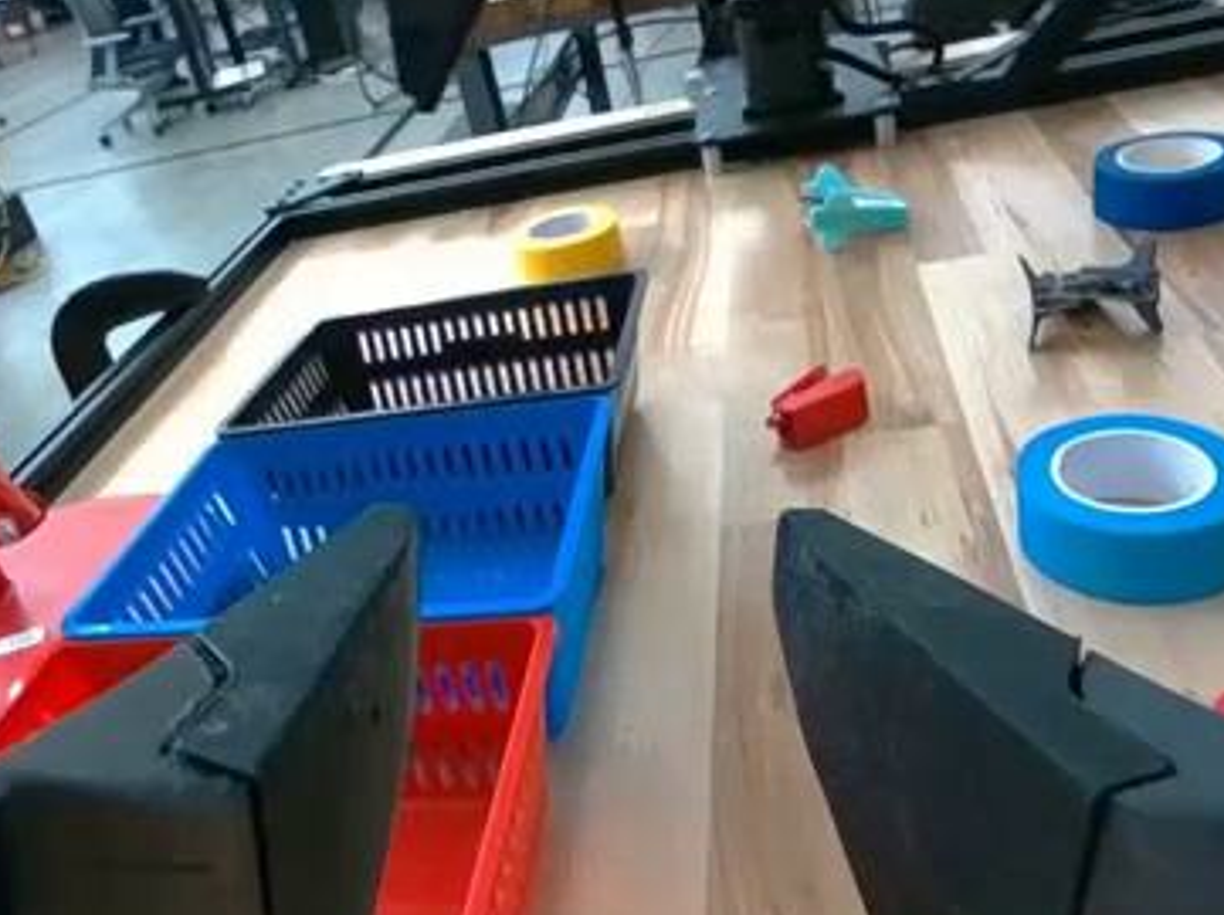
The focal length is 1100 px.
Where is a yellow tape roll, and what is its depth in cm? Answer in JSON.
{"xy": [571, 245], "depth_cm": 61.4}
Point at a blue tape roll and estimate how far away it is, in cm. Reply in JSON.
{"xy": [1134, 482], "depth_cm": 32.9}
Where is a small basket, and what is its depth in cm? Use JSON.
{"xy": [493, 465], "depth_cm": 39.0}
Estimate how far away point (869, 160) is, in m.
0.685
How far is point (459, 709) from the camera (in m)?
0.294
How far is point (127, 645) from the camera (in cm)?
30.2
